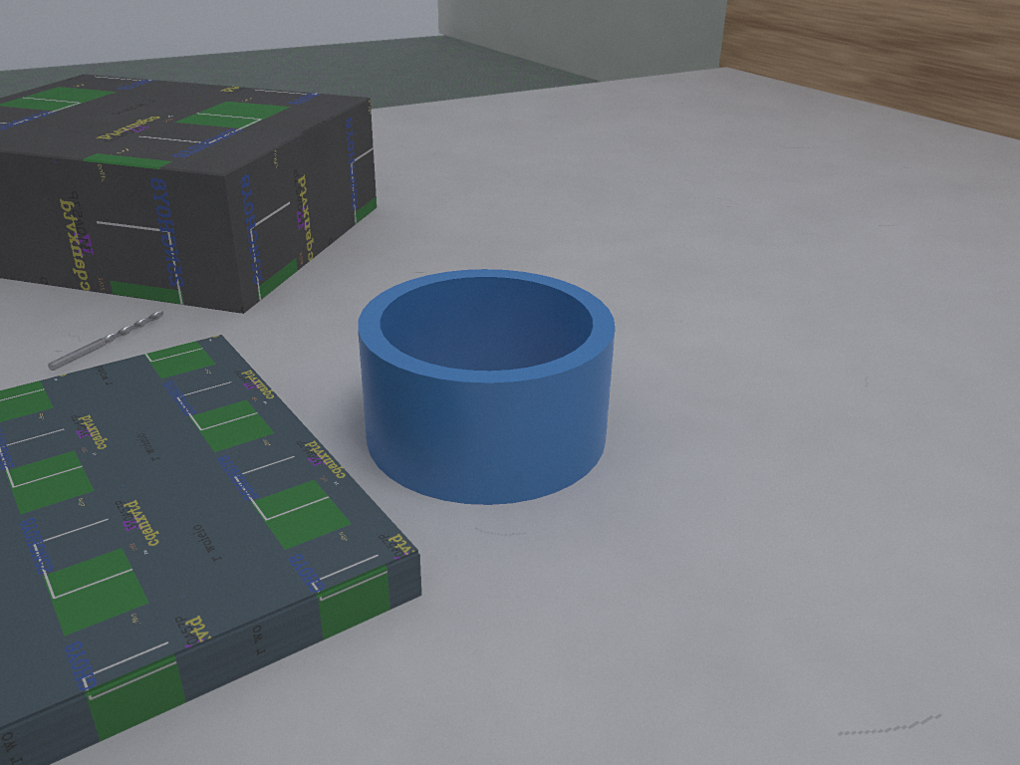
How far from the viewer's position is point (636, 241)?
0.523 meters

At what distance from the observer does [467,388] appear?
28.3cm

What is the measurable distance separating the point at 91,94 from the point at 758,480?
0.444 m

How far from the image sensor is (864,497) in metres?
0.312

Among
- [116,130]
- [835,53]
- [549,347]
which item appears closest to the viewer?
[549,347]

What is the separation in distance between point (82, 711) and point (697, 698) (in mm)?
153

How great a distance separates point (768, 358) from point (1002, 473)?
0.107m

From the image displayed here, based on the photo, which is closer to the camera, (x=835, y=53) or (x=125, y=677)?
(x=125, y=677)

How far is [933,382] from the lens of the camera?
38.4 centimetres

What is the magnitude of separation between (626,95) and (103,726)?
763 mm

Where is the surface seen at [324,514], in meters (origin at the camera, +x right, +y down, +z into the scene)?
(-0.056, 0.040, 0.272)

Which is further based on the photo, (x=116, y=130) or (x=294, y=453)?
(x=116, y=130)

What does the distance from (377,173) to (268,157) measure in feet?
0.668

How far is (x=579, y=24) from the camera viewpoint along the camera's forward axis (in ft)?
13.564

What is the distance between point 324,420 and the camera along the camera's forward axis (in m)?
0.350

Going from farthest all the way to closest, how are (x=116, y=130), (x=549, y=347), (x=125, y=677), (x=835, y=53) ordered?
(x=835, y=53), (x=116, y=130), (x=549, y=347), (x=125, y=677)

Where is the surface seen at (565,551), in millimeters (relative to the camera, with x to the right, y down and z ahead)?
(18, 54, 285)

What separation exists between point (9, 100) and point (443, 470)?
387 millimetres

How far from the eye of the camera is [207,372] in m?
0.347

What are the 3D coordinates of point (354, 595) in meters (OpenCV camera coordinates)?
(-0.044, 0.059, 0.250)

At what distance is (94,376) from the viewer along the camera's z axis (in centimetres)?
34.3

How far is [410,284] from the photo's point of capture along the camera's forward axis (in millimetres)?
346
